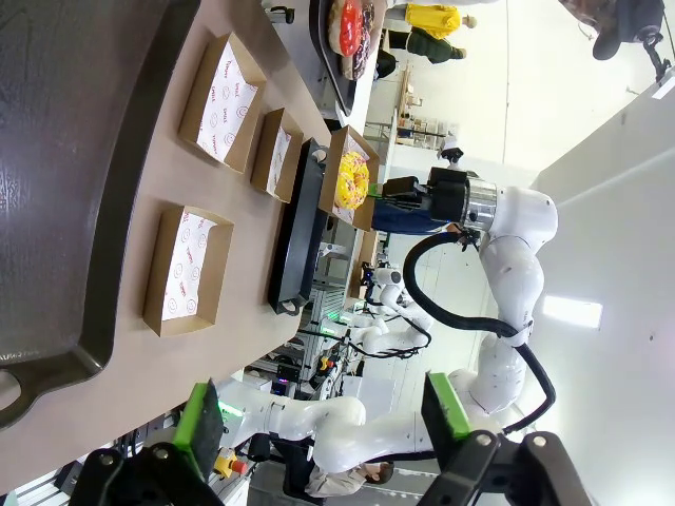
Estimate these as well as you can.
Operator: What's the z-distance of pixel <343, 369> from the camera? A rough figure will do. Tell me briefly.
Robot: Pixel <343, 369> sits 113 inches from the camera.
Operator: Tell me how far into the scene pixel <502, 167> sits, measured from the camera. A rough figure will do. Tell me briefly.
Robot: From the viewpoint of this photo, pixel <502, 167> is 165 inches away.
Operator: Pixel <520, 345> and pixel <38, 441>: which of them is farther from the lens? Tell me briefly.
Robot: Comparing pixel <520, 345> with pixel <38, 441>, the object at greater depth is pixel <520, 345>.
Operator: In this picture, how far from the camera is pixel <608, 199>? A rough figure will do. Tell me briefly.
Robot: From the lens, pixel <608, 199> is about 94 inches away.
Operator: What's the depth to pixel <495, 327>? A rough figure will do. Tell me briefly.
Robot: The camera is separated from pixel <495, 327> by 24 inches.
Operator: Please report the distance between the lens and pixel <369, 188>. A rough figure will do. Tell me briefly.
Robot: In this image, the depth of pixel <369, 188> is roughly 25 inches.
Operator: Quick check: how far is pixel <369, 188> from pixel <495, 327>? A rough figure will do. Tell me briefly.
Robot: The segment joining pixel <369, 188> and pixel <495, 327> has a length of 12 inches.
